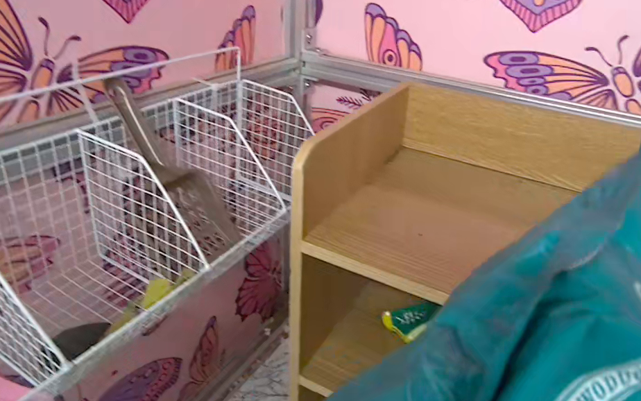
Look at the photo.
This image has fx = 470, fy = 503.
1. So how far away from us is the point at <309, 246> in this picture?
0.403 metres
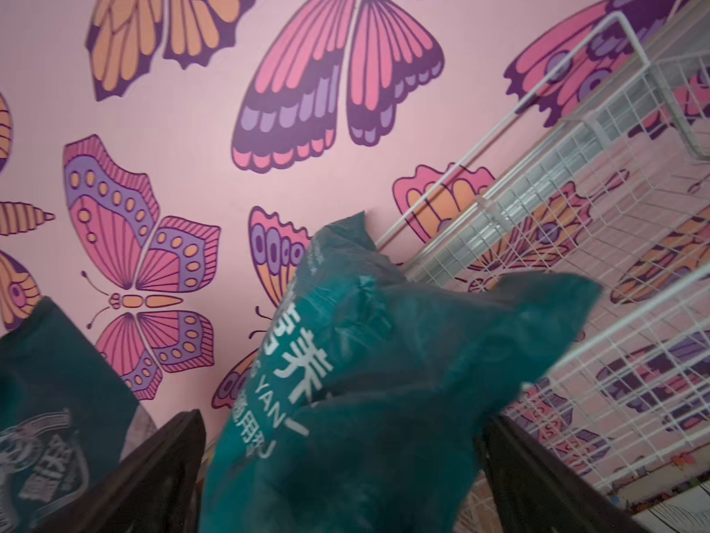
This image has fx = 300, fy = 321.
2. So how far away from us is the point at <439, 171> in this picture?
0.283 metres
